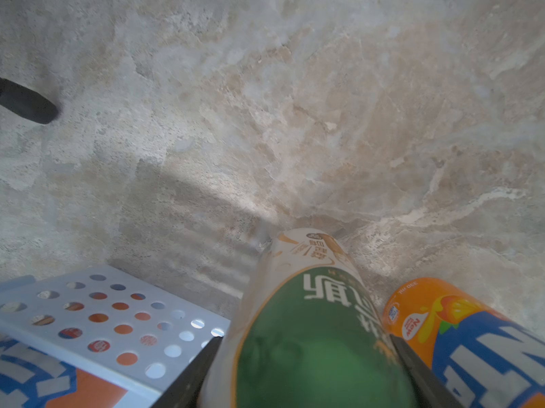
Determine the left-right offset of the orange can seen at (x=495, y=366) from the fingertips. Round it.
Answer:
3 in right to line up with the orange can seen at (x=495, y=366).
